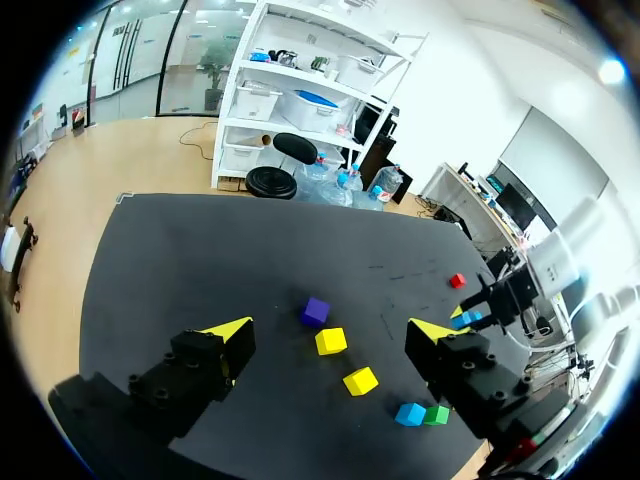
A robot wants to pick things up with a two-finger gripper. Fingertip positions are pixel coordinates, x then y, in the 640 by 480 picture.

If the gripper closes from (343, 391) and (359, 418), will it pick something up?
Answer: No

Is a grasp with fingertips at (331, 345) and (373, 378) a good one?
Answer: No

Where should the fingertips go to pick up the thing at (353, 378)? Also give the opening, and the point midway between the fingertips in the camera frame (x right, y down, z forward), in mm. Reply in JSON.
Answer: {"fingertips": [[349, 358], [365, 405]], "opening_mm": 75, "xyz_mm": [38, 190, 242]}

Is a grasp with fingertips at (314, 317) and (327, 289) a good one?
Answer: No

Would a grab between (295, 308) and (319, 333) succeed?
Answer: No

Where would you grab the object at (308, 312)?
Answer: [[294, 308], [328, 323]]

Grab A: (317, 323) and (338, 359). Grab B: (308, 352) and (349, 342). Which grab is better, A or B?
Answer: B

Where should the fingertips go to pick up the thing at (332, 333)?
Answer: [[321, 362], [331, 325]]

